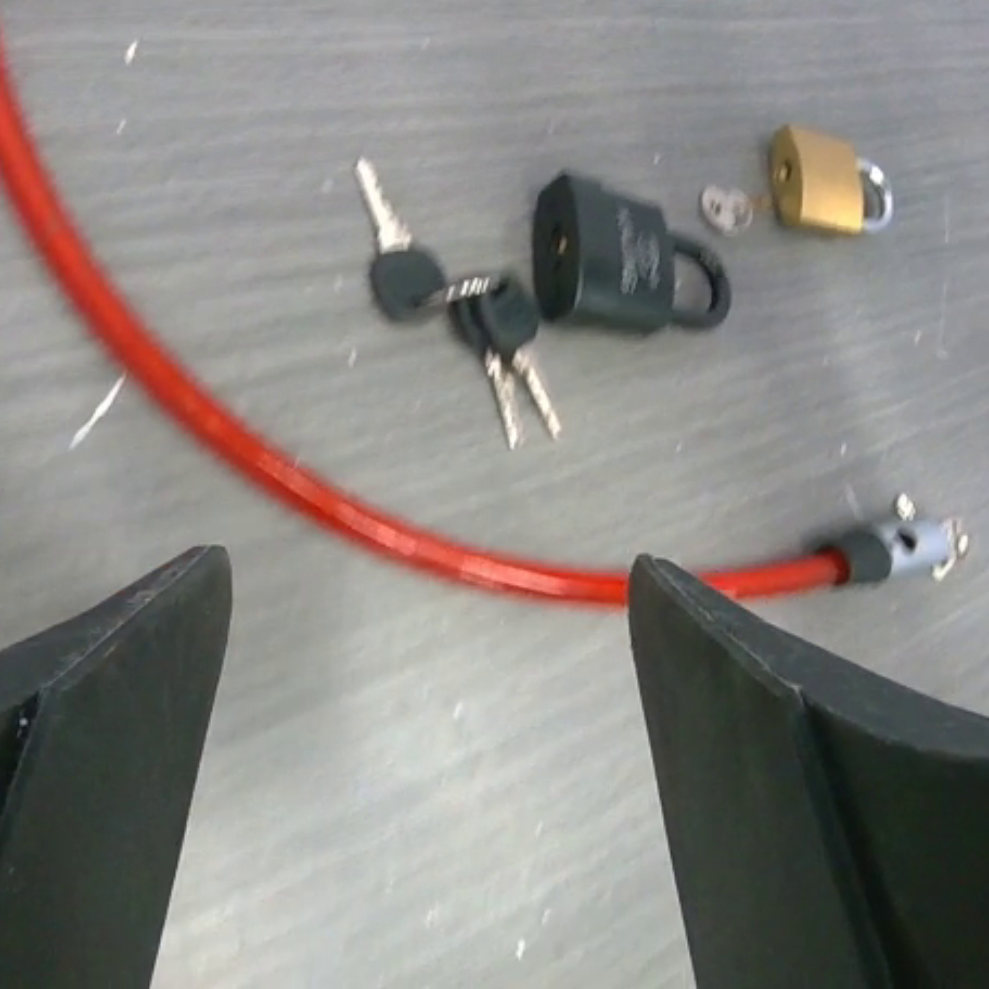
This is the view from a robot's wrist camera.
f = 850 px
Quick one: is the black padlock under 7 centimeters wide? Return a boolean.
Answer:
true
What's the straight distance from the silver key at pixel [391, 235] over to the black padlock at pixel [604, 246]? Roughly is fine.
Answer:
around 8 centimeters
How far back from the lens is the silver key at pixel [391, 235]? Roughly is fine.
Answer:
around 30 centimeters
